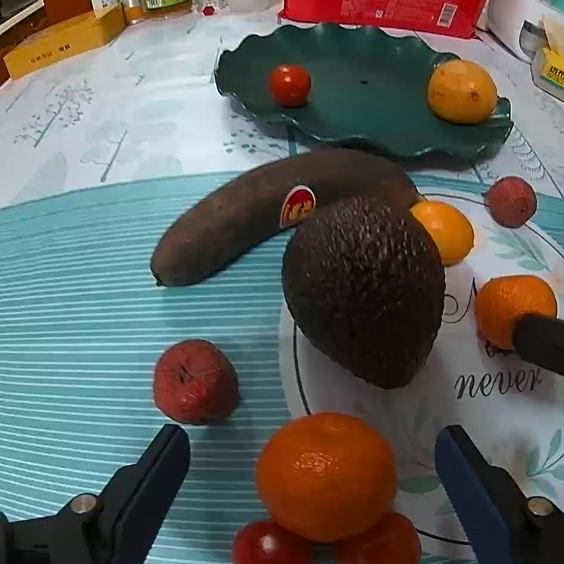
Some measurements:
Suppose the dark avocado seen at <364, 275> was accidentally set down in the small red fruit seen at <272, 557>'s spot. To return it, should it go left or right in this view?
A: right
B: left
A
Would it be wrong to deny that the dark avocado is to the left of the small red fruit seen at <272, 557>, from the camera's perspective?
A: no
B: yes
A
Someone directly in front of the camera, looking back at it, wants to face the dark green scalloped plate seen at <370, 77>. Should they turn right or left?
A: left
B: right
A
